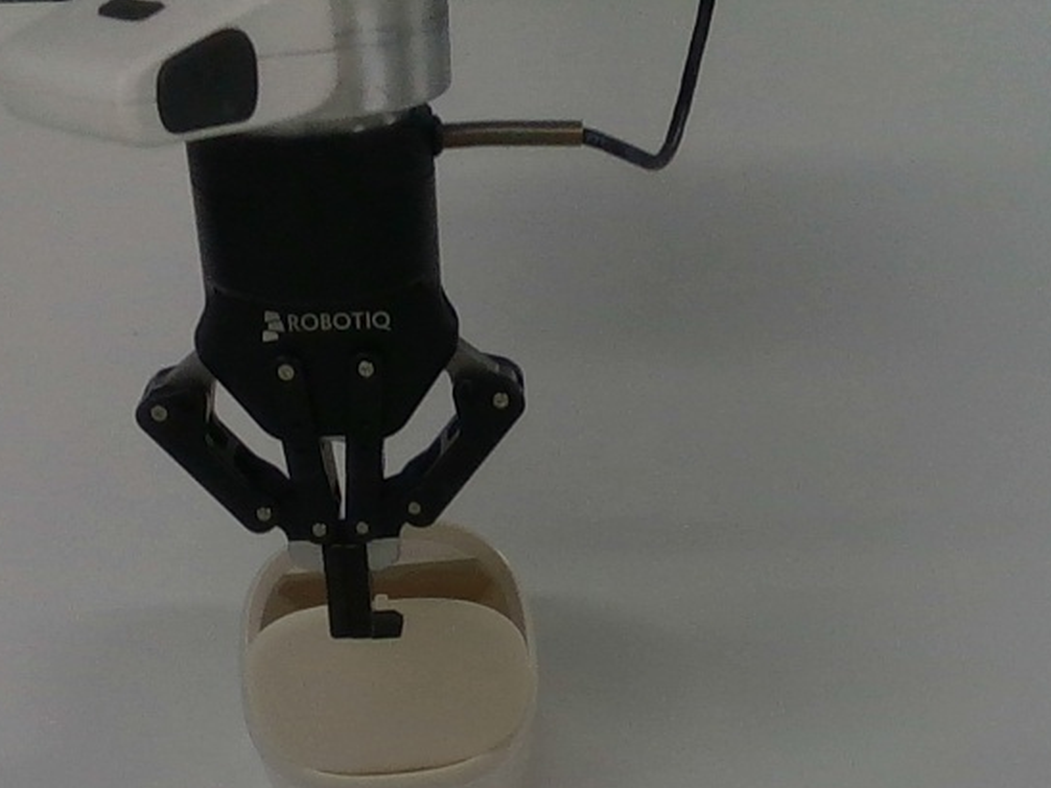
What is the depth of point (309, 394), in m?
0.548
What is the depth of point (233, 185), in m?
0.497
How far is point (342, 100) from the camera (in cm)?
47.6
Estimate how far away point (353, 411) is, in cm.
54.6
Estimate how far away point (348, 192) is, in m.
0.494
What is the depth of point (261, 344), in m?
0.541
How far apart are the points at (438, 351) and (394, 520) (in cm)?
6.3
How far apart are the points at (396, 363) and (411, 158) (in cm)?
6.8
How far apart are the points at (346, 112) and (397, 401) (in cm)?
9.7
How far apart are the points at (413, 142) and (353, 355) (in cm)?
7.0
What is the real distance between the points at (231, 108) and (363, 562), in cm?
17.0
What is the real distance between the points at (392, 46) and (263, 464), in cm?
15.8
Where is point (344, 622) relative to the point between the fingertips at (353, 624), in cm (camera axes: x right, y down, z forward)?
-0.3, -0.1, -0.7
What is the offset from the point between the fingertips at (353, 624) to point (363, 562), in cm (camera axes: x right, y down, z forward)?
0.6, -2.1, -2.4
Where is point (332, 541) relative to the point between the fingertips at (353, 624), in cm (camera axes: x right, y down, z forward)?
-0.5, -2.8, -2.4
